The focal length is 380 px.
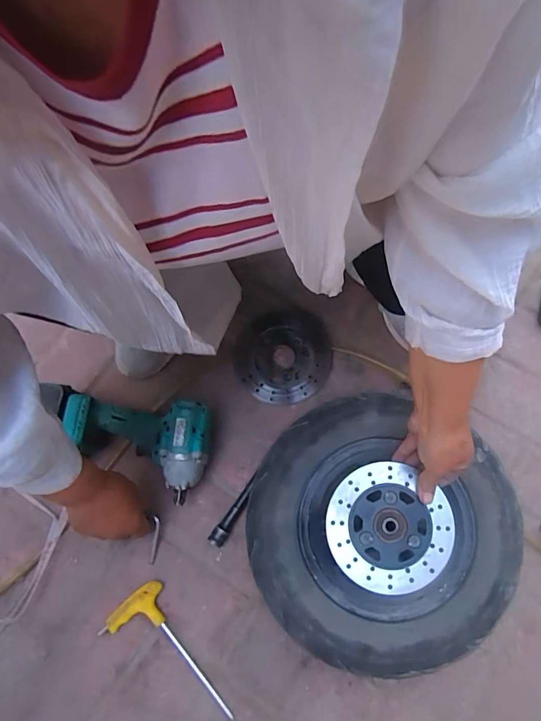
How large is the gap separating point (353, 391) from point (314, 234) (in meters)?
0.370

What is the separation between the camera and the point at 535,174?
0.228 m

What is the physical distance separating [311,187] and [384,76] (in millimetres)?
86

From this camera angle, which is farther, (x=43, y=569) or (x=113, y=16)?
(x=43, y=569)

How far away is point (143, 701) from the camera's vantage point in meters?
0.461

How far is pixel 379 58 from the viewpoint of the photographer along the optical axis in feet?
0.475

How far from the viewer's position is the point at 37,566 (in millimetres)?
536

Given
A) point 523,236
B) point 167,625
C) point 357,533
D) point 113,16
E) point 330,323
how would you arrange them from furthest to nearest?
1. point 330,323
2. point 167,625
3. point 357,533
4. point 523,236
5. point 113,16

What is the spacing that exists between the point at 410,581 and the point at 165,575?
33.6 cm

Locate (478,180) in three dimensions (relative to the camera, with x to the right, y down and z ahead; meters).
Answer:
(0.124, -0.103, 0.235)

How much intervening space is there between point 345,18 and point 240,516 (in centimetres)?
51.7

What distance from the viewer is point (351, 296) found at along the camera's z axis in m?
0.641

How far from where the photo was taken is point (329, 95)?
0.159 metres

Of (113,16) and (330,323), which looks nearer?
(113,16)

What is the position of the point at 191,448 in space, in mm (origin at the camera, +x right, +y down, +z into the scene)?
(-106, 126, 525)

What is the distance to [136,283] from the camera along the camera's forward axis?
323 millimetres

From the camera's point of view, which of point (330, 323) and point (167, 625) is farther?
point (330, 323)

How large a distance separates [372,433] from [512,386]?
26.3 centimetres

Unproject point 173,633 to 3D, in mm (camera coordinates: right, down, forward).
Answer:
(-133, 374, 482)

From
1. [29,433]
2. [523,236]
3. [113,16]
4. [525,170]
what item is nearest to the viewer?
[113,16]

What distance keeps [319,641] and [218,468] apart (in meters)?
0.271

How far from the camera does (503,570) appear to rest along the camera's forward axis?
0.398 metres

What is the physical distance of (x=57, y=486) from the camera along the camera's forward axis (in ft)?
1.333
